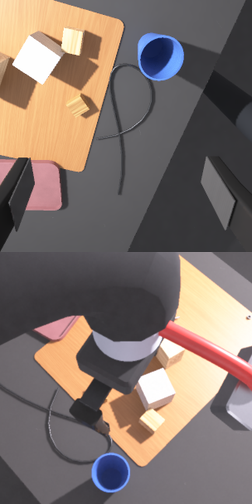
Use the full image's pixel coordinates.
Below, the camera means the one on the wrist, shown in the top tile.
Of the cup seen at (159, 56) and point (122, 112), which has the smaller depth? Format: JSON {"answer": "cup seen at (159, 56)"}
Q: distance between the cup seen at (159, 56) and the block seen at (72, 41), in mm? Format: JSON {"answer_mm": 158}
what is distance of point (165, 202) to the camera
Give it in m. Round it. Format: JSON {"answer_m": 1.84}
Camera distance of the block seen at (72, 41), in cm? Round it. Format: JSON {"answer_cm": 42}
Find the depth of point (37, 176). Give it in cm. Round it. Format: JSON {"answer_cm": 58}
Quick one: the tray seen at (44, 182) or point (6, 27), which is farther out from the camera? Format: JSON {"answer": "tray seen at (44, 182)"}
